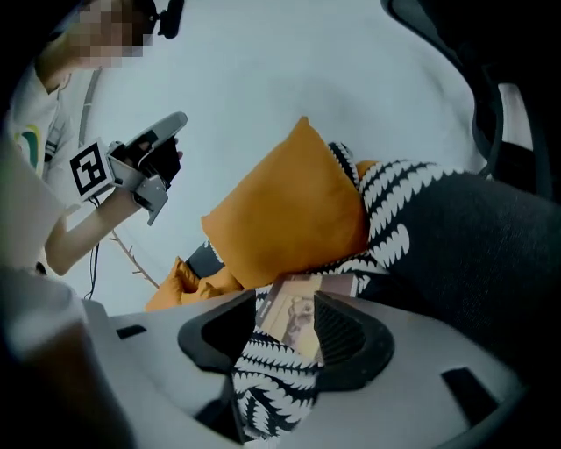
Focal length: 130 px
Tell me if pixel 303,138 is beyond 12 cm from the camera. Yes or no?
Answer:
Yes
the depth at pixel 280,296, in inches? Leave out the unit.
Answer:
11.8
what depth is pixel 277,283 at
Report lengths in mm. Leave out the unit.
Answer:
348
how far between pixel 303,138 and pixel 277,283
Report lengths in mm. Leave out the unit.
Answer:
367
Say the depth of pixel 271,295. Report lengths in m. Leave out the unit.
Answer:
0.325
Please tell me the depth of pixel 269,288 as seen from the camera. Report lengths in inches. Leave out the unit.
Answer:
15.3
